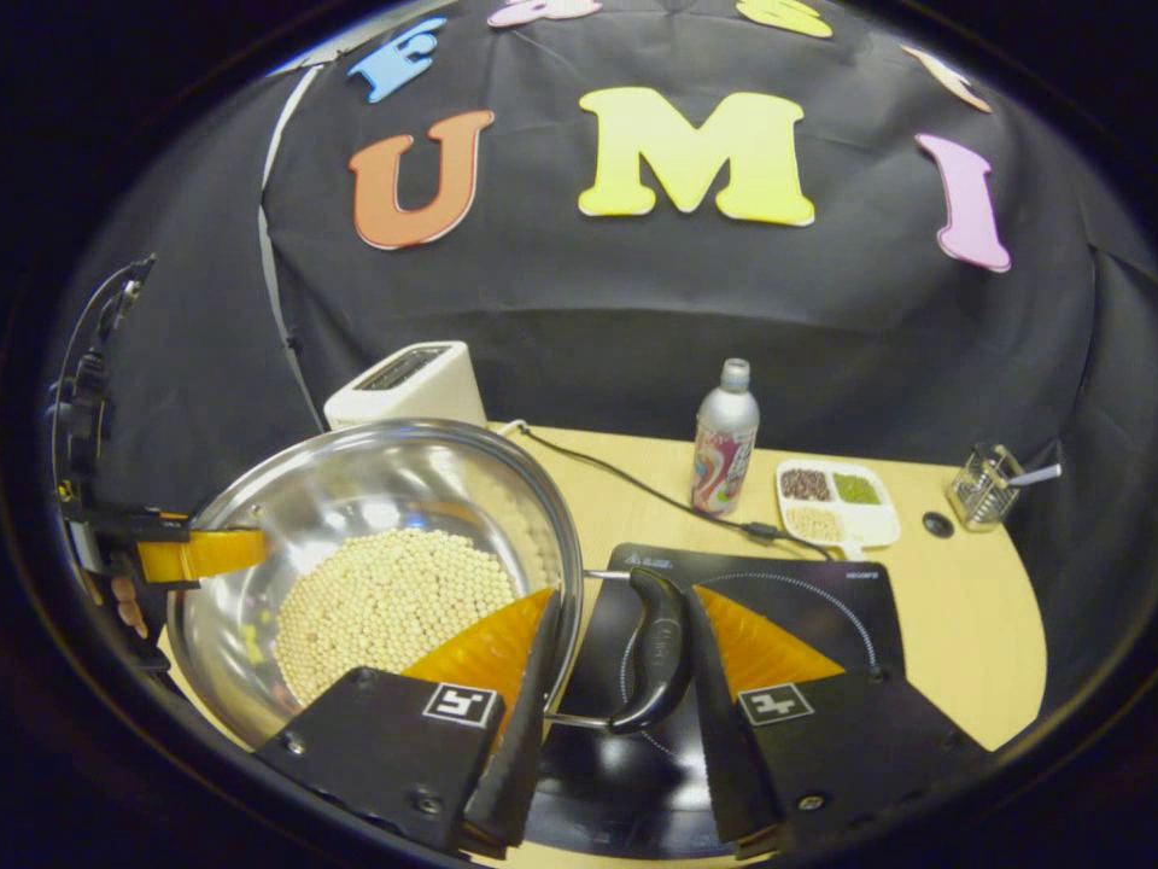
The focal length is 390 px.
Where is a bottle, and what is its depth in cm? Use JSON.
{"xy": [726, 437], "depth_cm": 37.7}
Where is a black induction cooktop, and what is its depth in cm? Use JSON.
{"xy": [806, 604], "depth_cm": 28.1}
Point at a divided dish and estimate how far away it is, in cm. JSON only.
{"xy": [884, 525], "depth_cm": 38.2}
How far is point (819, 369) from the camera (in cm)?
56.4
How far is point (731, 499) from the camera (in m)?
0.43
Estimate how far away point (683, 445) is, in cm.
57.0
